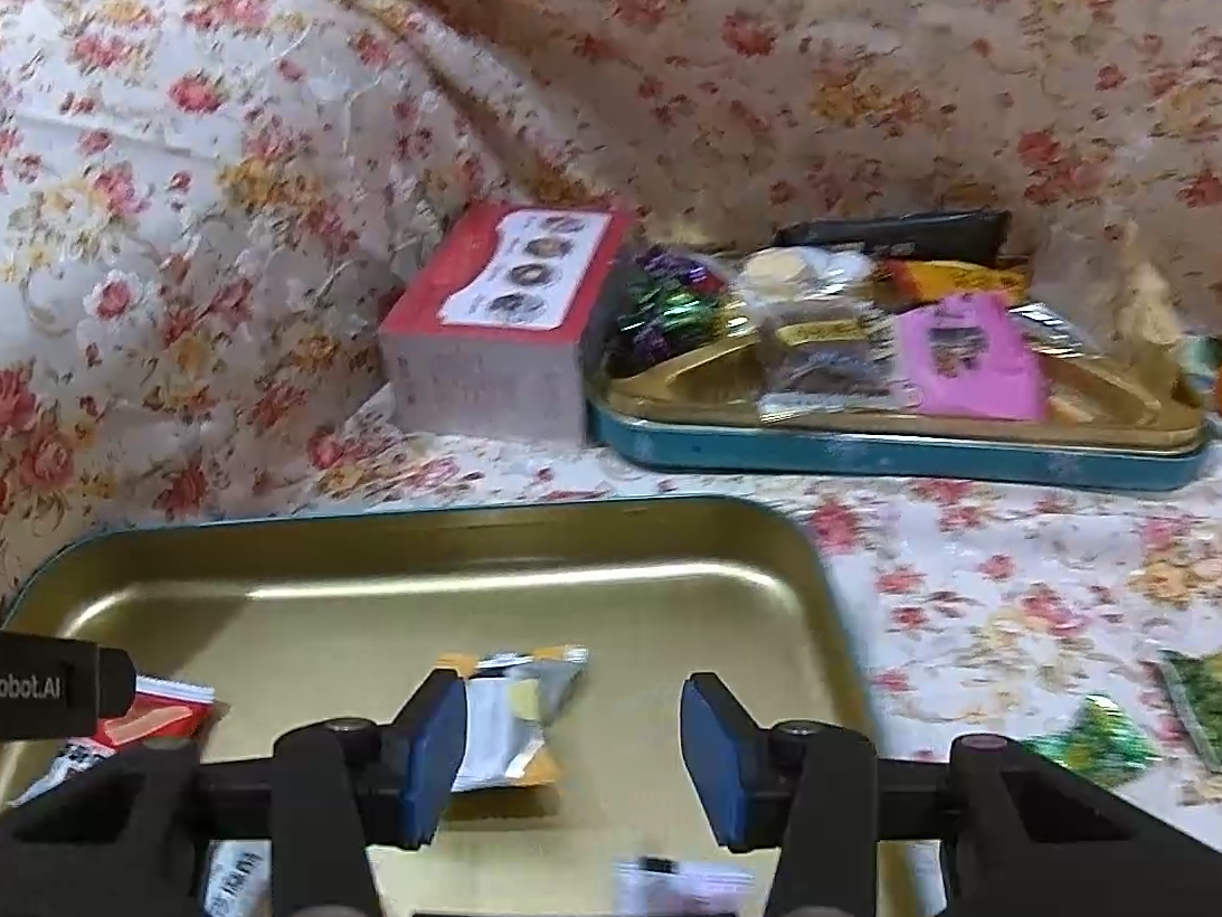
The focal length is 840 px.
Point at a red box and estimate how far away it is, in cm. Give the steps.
Pixel: (492, 339)
Opposite edges: (391, 309), (604, 328)
Span in pixels = √((604 - 391)² + (328 - 309)²) = 214 px
Actual span ≈ 10.4 cm
Depth = focal length · actual span / span in pixels = 840 · 10.4 / 214 = 40.8 cm
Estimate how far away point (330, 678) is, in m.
0.29
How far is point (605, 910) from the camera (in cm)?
21.2
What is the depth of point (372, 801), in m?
0.09
